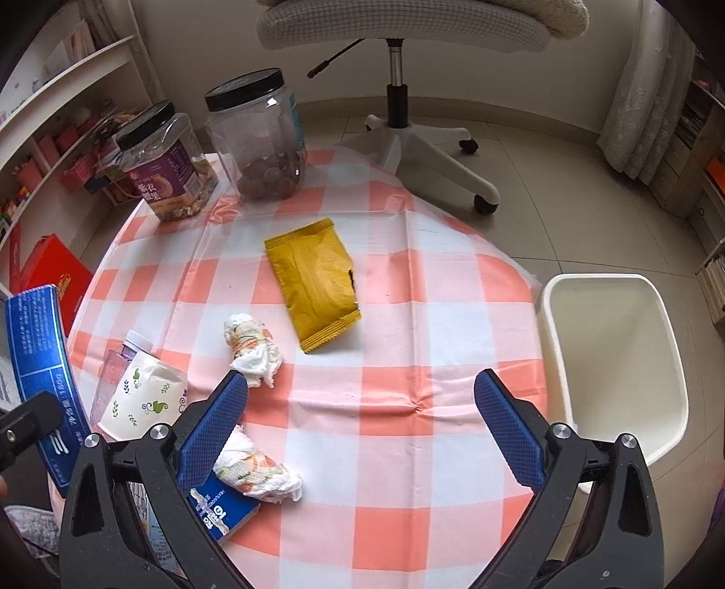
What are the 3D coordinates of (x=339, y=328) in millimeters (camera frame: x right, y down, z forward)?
(-18, 26, 219)

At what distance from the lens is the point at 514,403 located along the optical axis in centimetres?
8.0

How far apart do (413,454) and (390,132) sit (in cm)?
66.6

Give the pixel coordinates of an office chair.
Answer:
[408,127]

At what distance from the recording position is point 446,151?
81.1 centimetres

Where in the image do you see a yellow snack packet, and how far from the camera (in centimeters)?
[315, 283], 23.3 centimeters

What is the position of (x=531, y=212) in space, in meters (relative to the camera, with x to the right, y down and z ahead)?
(0.468, -0.233, 0.650)

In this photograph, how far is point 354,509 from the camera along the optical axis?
0.16 meters

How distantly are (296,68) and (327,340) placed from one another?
1138 millimetres

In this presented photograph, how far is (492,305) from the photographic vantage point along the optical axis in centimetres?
23.3

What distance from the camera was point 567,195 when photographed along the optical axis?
2.248ft

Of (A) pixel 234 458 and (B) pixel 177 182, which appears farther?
(B) pixel 177 182

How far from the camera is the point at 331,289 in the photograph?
0.23 m

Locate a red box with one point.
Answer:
(50, 272)

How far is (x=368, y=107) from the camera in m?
0.97

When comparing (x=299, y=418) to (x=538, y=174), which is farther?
(x=538, y=174)

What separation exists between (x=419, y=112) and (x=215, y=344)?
45.31 inches

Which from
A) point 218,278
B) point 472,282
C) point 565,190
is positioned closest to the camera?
point 472,282

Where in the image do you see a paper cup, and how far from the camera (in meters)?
(145, 399), 0.156 meters

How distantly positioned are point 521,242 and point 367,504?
647 mm

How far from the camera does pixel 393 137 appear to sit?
1.952 feet

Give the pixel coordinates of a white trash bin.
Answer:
(612, 358)
